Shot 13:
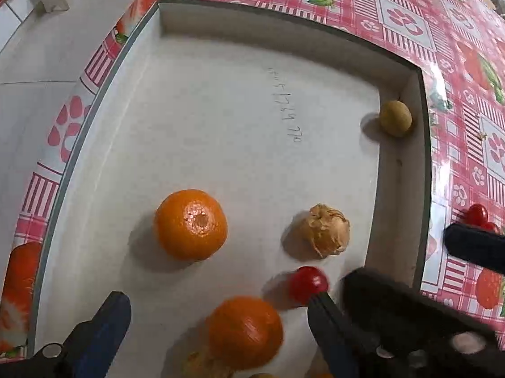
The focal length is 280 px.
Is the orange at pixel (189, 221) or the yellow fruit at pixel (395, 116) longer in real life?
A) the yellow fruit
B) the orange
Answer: B
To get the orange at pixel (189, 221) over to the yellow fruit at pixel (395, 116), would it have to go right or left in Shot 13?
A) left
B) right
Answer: B
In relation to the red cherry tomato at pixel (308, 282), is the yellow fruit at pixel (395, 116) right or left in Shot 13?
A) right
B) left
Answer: A
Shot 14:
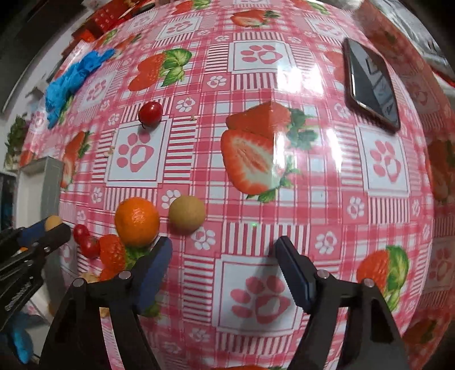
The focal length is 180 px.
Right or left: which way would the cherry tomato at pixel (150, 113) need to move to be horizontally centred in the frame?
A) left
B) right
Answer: B
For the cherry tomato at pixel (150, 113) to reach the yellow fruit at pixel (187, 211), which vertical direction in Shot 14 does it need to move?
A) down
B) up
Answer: A
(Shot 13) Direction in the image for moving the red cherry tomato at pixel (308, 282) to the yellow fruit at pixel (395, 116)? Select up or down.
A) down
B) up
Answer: B
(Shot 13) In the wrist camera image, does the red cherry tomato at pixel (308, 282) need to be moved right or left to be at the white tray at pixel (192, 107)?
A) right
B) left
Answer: B
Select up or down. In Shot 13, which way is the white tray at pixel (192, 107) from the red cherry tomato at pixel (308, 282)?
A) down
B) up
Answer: B
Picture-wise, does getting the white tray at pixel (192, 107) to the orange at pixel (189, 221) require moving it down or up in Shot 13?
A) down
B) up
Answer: A
